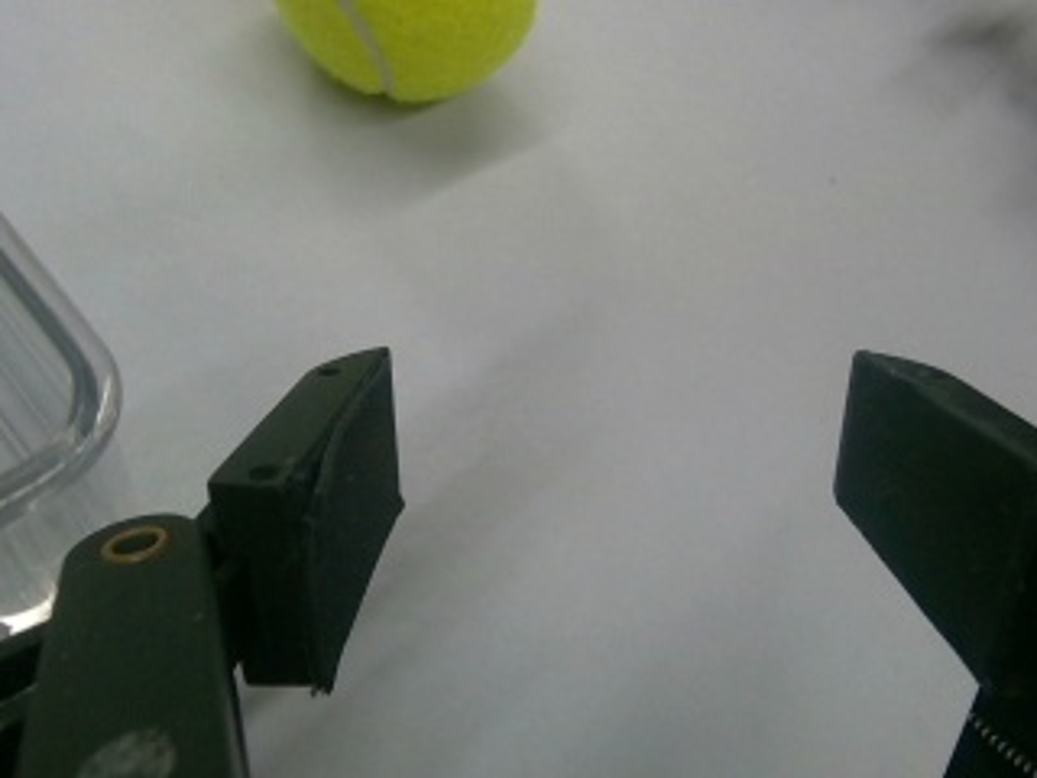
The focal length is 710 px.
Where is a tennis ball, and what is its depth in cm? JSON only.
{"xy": [413, 50], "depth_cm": 15.6}
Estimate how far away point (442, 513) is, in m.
0.145
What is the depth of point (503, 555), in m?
0.146
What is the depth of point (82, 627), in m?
0.056
